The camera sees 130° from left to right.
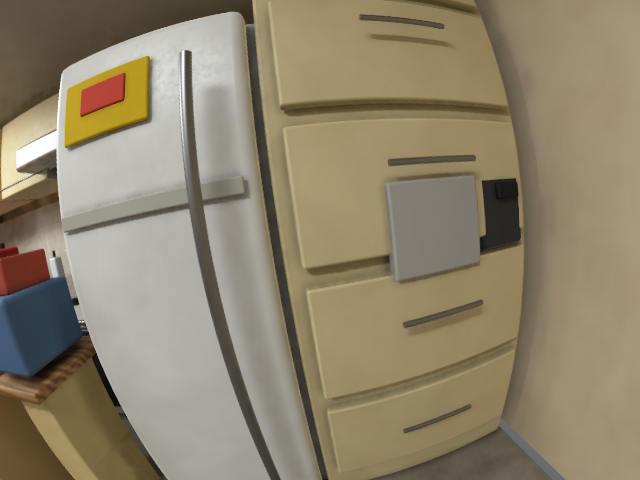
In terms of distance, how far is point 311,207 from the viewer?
75.5cm

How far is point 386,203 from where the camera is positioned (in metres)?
0.779

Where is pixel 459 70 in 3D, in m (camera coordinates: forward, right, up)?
(0.762, 0.477, 0.580)

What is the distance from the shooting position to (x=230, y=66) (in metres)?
0.673

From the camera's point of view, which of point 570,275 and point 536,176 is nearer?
point 570,275

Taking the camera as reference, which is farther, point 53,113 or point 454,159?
point 53,113

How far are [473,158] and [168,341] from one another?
1.077 m

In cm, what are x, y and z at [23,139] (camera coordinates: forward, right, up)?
(145.7, -277.7, 94.1)

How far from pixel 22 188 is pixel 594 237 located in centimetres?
379.6

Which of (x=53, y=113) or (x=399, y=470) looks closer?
(x=399, y=470)

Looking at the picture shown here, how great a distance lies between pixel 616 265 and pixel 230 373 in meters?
1.215

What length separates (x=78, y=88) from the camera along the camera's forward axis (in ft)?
1.908

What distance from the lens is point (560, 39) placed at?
0.535 metres

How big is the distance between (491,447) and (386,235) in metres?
1.273

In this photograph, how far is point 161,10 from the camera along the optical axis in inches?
57.69

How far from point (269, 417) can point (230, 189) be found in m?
0.748

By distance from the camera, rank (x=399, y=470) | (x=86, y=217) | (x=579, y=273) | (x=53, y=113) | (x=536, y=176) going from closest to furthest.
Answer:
(x=86, y=217), (x=579, y=273), (x=536, y=176), (x=399, y=470), (x=53, y=113)

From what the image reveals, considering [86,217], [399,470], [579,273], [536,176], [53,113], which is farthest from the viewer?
[53,113]

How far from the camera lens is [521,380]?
1.015 metres

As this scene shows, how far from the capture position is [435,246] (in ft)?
2.616

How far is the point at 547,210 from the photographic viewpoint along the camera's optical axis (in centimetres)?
84.2

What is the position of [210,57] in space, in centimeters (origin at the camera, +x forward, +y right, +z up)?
(66.0, -31.9, 53.2)

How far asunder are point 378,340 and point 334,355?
14.5 cm
